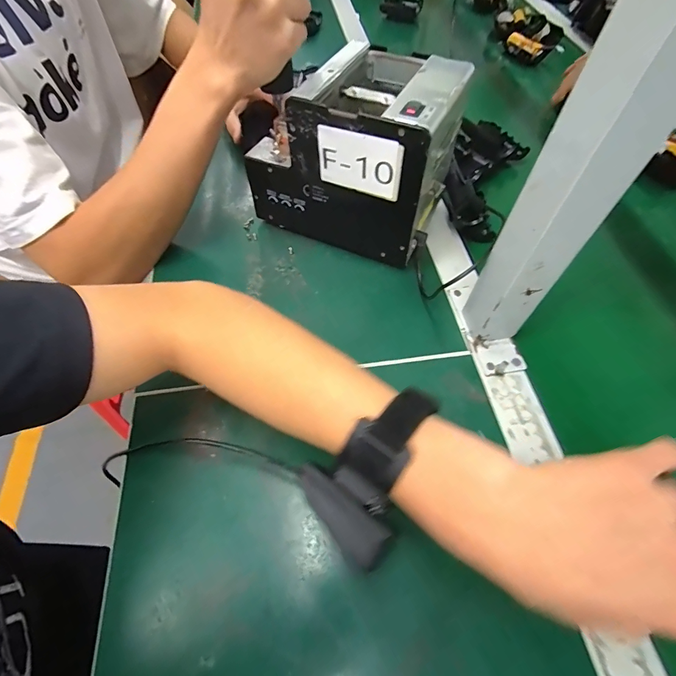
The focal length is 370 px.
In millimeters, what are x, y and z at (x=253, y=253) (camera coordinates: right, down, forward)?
(-93, -93, 405)

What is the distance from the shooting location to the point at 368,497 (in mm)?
221

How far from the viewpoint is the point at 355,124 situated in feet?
0.95

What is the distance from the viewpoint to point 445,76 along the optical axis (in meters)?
0.31

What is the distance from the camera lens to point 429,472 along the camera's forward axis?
0.20m

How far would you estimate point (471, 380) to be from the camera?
0.33m

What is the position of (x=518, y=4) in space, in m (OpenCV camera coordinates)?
(0.357, -0.659, 0.735)

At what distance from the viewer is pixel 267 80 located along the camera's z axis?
0.33m

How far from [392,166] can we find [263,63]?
0.14 metres

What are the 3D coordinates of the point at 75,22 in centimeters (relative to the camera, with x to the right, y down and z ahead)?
(-31.4, -37.7, 44.5)

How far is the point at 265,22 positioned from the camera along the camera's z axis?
290 mm

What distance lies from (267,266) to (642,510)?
0.35 m

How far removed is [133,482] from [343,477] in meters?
0.16

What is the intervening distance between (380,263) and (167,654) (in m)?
0.36

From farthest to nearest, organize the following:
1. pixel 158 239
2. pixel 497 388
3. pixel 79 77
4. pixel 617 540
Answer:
pixel 79 77 > pixel 158 239 > pixel 497 388 > pixel 617 540

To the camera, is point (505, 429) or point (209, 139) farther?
point (209, 139)

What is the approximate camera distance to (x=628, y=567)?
166mm

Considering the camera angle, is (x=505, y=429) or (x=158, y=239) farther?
(x=158, y=239)

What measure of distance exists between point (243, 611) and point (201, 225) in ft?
1.25

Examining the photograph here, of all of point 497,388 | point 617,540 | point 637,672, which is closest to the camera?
point 617,540

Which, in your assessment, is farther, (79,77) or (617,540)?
(79,77)

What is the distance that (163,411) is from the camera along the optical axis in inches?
12.19

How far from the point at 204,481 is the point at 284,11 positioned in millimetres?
367
